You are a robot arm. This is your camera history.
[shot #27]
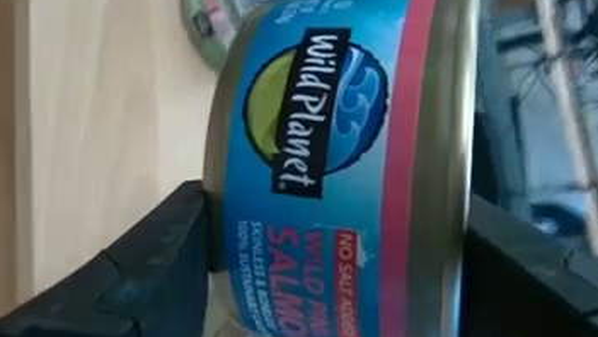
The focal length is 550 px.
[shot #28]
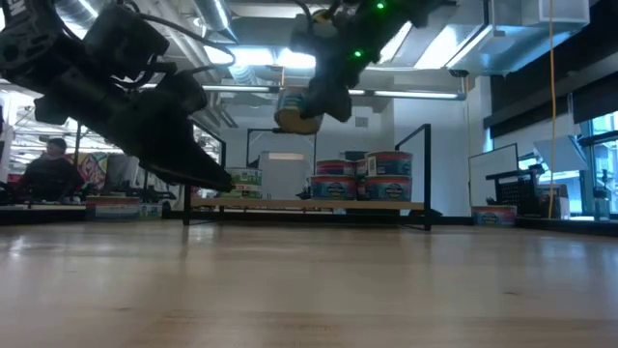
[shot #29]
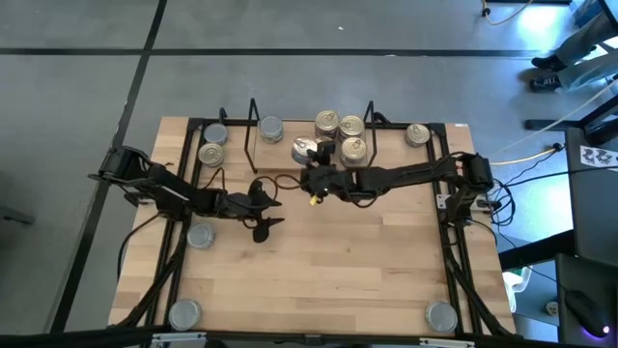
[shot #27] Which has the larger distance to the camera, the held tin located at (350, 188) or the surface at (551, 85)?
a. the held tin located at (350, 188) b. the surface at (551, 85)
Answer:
b
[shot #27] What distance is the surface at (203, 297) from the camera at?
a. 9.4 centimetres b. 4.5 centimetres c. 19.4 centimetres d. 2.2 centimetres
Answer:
a
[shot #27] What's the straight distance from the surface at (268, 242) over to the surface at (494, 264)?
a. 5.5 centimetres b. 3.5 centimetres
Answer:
b
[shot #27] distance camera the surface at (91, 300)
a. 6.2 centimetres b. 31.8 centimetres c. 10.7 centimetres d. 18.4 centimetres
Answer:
a
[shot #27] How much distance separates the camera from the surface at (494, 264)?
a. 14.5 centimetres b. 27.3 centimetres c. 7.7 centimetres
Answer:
c
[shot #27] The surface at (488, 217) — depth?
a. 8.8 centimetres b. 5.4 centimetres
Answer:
a
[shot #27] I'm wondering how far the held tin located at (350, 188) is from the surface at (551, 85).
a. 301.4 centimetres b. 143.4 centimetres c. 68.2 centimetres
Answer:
a
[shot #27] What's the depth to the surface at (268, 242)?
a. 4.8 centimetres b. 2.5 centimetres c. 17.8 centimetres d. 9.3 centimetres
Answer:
d
